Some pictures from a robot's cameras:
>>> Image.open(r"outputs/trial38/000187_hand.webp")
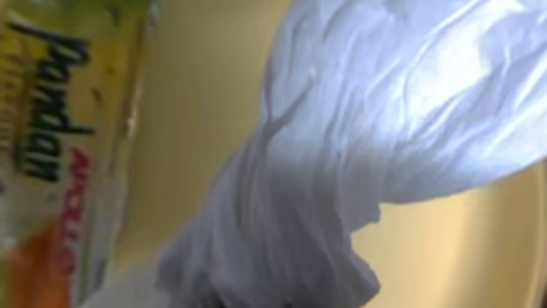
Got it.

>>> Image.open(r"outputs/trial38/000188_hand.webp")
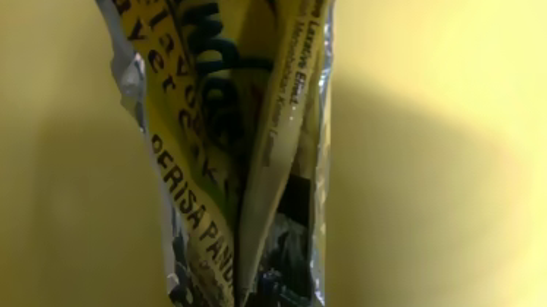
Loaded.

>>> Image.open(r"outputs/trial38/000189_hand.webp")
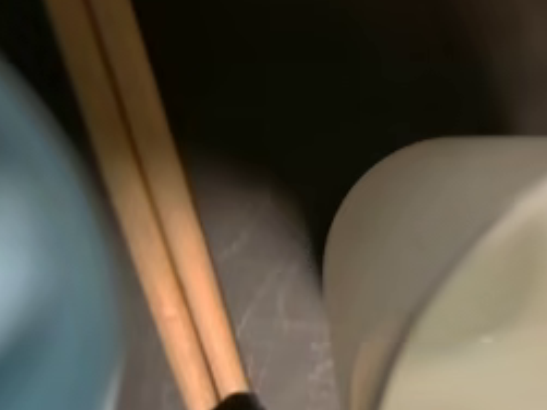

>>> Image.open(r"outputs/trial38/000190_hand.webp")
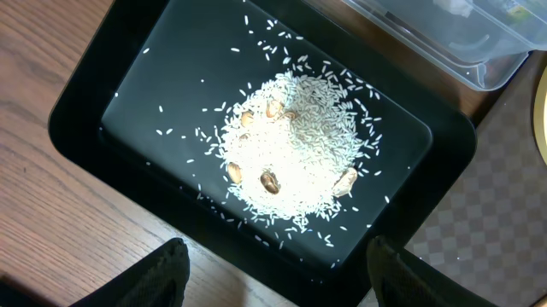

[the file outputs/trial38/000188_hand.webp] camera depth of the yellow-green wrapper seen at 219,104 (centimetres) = 9.3
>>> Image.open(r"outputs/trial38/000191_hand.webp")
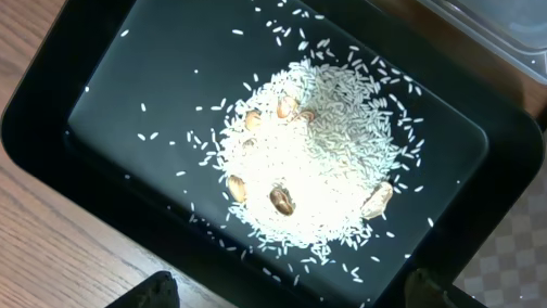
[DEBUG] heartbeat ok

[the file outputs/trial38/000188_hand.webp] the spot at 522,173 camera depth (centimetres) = 10.4
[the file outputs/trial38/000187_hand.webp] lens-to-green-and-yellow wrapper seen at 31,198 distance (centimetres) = 16.2
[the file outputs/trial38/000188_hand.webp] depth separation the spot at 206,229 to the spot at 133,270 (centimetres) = 2.2
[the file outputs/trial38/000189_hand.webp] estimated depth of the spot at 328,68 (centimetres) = 15.4
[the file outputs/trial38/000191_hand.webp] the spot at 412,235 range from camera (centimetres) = 23.5
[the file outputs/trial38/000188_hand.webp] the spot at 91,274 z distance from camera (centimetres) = 11.0
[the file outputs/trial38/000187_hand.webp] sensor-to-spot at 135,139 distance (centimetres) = 18.1
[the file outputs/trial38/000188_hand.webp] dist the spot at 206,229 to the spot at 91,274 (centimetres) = 4.0
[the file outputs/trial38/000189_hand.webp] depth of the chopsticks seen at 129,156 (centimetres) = 15.4
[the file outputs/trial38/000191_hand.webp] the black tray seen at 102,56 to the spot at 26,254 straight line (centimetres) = 15.3
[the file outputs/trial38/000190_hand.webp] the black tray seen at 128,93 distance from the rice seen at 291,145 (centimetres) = 14.4
